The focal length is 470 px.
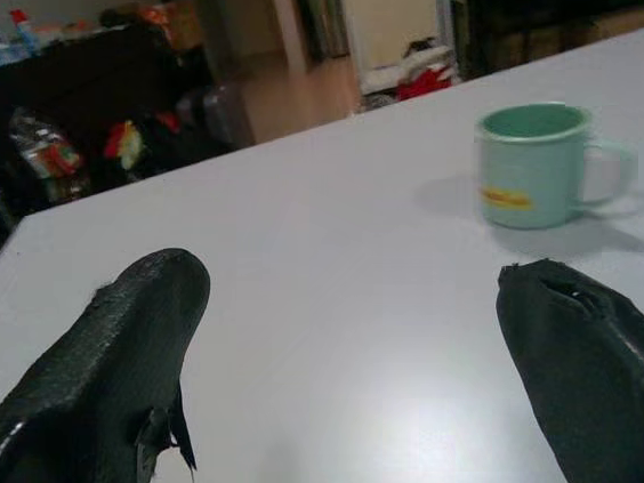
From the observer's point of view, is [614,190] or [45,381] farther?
[614,190]

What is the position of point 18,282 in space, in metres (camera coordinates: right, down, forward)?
(-0.325, 0.044, 0.493)

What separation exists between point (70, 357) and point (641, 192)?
0.45 m

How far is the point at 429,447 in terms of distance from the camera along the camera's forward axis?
248mm

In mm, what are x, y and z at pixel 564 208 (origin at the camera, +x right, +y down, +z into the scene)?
(186, -25, 359)

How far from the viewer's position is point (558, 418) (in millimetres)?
82

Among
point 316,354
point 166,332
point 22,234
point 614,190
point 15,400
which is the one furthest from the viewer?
point 22,234

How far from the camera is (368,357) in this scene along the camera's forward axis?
30.6 cm

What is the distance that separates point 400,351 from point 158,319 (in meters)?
0.25

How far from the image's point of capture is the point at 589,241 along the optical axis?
1.170 ft

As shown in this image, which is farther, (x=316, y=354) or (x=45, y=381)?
(x=316, y=354)

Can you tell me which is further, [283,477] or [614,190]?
[614,190]

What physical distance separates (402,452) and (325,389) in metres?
0.06

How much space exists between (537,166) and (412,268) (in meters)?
0.12

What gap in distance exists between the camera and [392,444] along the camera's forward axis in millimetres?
253

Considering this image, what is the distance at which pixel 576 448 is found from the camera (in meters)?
0.08

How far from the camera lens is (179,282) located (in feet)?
0.29

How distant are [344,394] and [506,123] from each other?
25.3 centimetres

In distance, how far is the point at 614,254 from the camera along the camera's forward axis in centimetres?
34.2

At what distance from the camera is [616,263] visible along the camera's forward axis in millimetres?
334

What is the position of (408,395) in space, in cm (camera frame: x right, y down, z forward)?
(5.1, 9.1, 27.6)

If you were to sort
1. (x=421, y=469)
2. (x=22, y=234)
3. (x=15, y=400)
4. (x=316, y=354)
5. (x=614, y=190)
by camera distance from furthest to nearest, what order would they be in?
(x=22, y=234) → (x=614, y=190) → (x=316, y=354) → (x=421, y=469) → (x=15, y=400)
